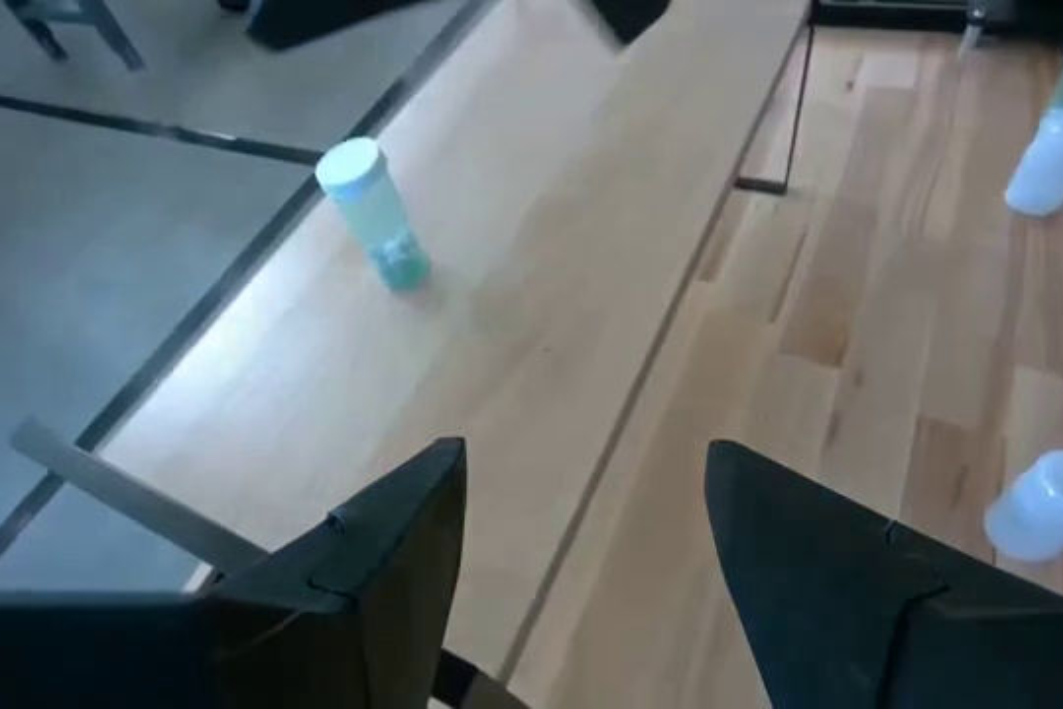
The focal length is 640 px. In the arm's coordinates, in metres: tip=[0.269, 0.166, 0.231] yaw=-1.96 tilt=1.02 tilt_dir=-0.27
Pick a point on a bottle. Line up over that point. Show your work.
Bottle: pixel (353, 176)
Where the gripper would land: (642, 626)
Offset right in the picture: about -0.086 m
Offset up in the picture: about 0.147 m
Picture right, in the arm's axes = (cos(yaw), sin(yaw)) = (cos(-1.96), sin(-1.96)) = (-0.379, -0.925)
Picture up, in the arm's axes = (-sin(yaw), cos(yaw)) = (0.925, -0.379)
Move = offset right * picture right + offset up * picture up = -0.086 * (-0.379, -0.925) + 0.147 * (0.925, -0.379) = (0.169, 0.024) m
Target = tip + move = (0.269, 0.166) + (0.169, 0.024) = (0.438, 0.190) m
Length of the move = sqrt(0.169^2 + 0.024^2) = 0.171 m
Lined up before moving (within 0.02 m)? 0.171 >= 0.02, so no
